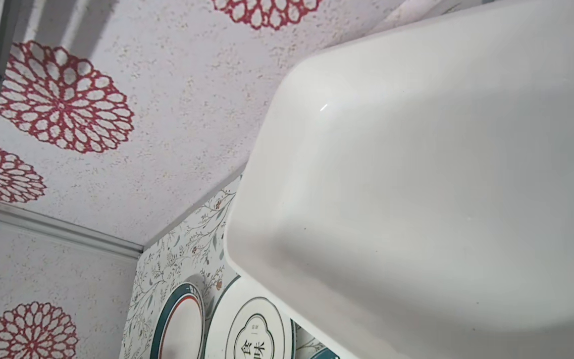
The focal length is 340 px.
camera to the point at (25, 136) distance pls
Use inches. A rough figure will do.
Approximately 22 in.
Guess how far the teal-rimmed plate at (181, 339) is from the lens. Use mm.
Somewhere near 537 mm.
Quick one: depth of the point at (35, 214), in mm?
755 mm.
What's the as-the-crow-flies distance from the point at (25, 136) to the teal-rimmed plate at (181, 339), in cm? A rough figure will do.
Just about 42 cm.
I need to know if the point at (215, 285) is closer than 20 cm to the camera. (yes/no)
no
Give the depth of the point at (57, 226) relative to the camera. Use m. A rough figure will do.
The camera is 0.78 m from the point at (57, 226).
